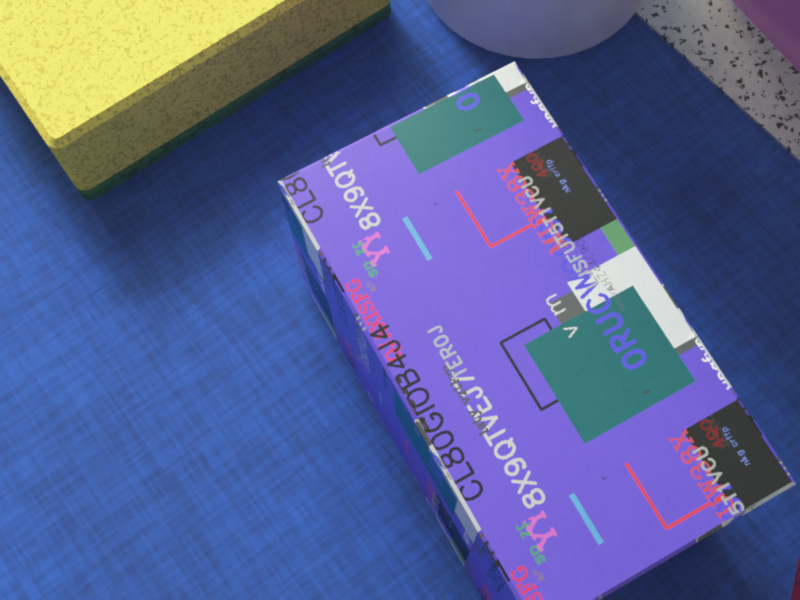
Q1. How far is it from the box at column 523, row 348 over to pixel column 127, row 470? Reply in plain English.
A1. Roughly 12.6cm in a straight line.

Q2. how far is pixel column 634, row 41 from pixel column 197, row 111 in real life
Reply in plain English.
A2. It's about 13.5cm.

Q3. Would you say the box at column 523, row 348 sits under 11cm away from the camera? Write 1 for yes and 0 for no.
A3. 0

Q4. Checking: how far is pixel column 161, row 113 from pixel column 14, row 433? Reply in plain English.
A4. It's about 9.8cm.

Q5. depth of pixel column 127, row 470
Reply in plain English.
A5. Estimated at 32.0cm.

Q6. How far away does pixel column 161, row 113 sit from the point where this was shot? Reply in plain English.
A6. 32.8cm.

Q7. Say the depth of pixel column 710, row 53. Reply in plain English.
A7. Its depth is about 35.8cm.

Q8. Tell me the distance from the viewpoint to pixel column 14, row 433. Reply in plain English.
A8. The camera is 32.4cm from pixel column 14, row 433.

